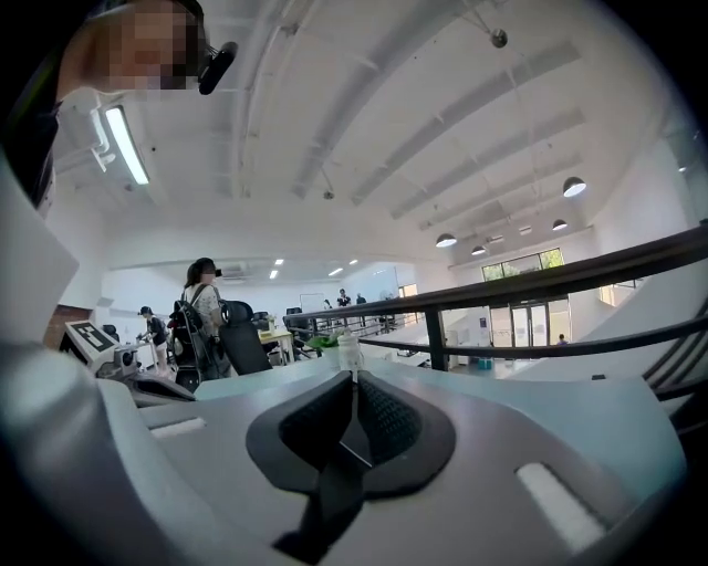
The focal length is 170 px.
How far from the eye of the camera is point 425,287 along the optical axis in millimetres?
5722

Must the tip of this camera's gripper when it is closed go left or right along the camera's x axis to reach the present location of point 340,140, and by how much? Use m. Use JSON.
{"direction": "left", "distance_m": 0.187}

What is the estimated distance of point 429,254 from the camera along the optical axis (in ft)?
19.531

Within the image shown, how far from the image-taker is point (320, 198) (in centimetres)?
368.7

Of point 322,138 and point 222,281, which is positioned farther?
point 222,281

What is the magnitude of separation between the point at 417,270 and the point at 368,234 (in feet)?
7.463

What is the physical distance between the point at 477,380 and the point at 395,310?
0.469 metres

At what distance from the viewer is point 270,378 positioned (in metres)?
0.658

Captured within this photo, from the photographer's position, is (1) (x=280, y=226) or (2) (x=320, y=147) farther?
(1) (x=280, y=226)

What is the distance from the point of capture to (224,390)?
0.517 m

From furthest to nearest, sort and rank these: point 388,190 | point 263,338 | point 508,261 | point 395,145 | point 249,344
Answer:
point 508,261 > point 388,190 > point 395,145 > point 263,338 > point 249,344

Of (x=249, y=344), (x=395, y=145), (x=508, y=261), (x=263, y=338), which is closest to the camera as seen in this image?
(x=249, y=344)

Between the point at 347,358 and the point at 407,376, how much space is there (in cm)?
22.0

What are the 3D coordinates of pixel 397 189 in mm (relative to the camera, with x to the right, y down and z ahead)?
(1168, -2571, 3887)

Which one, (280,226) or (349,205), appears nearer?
(280,226)

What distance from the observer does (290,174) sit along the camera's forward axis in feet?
9.192

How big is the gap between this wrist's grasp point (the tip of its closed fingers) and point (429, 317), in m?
0.639

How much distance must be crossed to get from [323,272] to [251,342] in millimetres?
5190

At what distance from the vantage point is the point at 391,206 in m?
4.659

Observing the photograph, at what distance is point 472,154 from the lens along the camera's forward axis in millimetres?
2609

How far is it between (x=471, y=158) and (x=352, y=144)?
275.1cm

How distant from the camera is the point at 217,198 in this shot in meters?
2.538

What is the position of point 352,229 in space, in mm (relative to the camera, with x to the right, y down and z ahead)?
(-1, -1545, 4196)

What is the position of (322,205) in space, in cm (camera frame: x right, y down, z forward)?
(-72.1, -203.0, 377.2)

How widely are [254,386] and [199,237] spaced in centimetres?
332.9

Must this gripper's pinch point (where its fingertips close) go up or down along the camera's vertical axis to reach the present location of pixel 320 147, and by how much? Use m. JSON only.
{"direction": "up", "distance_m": 2.475}

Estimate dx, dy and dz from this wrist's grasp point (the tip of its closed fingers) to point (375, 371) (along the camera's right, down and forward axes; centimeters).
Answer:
(9.8, 27.1, 50.9)
